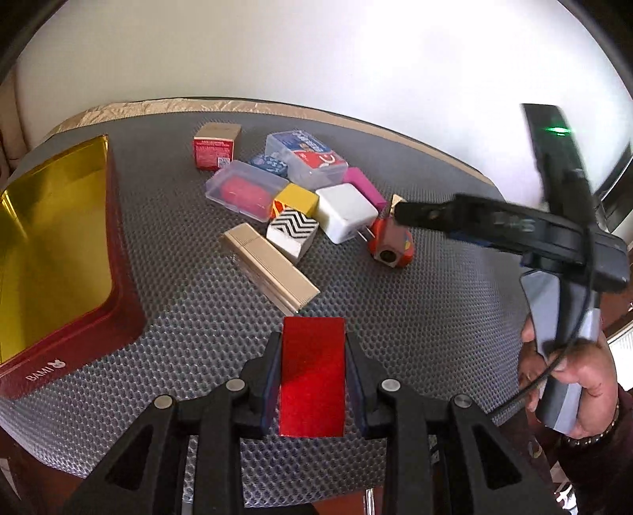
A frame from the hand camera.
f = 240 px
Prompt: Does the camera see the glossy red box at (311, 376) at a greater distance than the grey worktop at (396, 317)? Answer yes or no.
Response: no

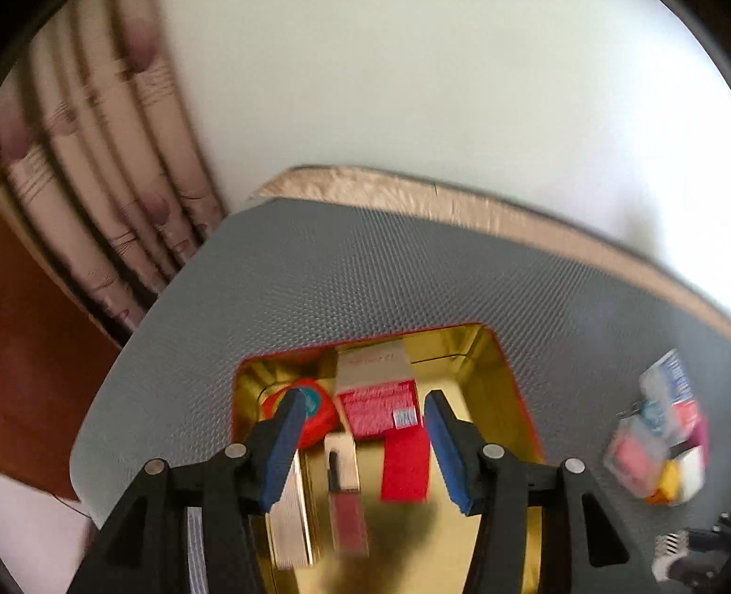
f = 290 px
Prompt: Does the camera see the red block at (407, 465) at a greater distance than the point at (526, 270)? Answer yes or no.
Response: no

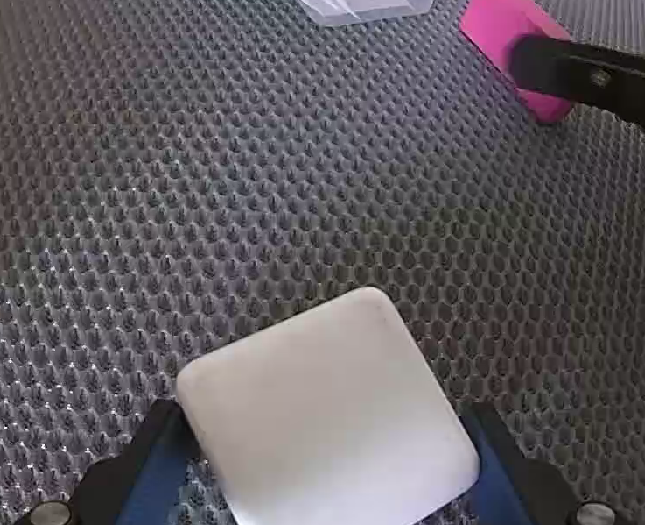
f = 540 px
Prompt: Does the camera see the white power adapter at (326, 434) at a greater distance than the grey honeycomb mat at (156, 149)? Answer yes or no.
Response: no

